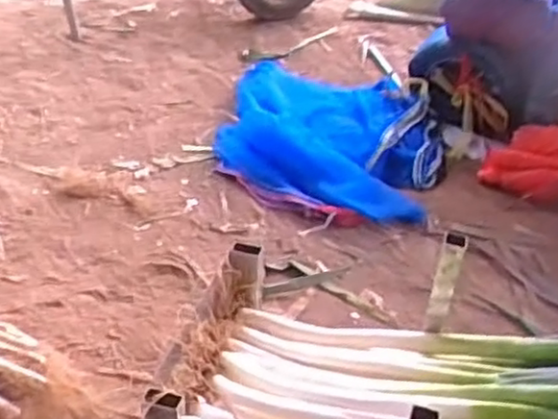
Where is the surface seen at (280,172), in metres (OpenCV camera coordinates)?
(0.004, -0.075, 1.475)

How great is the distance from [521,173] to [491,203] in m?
0.084

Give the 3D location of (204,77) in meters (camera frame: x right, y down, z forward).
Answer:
(-0.194, -0.342, 1.867)

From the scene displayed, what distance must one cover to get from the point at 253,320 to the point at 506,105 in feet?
2.984

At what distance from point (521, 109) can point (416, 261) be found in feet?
1.454

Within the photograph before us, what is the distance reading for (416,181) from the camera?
144.1 centimetres

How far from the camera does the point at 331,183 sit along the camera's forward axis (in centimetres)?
144.4

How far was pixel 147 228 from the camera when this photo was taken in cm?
139.5

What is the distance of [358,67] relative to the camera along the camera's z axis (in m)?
1.847

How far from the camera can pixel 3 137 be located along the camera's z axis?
1.631 metres

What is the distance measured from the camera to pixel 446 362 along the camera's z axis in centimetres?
79.6

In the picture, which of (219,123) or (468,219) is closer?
(468,219)

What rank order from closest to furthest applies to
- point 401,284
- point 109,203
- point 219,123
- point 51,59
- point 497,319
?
point 497,319 → point 401,284 → point 109,203 → point 219,123 → point 51,59

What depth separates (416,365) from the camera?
0.793 meters

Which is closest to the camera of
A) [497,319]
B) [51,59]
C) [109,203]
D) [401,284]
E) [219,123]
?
[497,319]

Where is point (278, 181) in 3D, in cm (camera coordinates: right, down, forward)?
(-0.2, -5.7, 146.7)

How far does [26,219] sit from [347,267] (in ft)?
2.083

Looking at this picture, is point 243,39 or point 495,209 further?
point 243,39

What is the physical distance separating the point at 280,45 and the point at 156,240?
86.4 centimetres

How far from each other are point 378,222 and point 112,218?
1.699 ft

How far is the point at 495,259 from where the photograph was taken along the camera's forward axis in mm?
1239

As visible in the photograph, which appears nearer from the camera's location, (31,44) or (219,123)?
(219,123)

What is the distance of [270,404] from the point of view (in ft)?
2.510
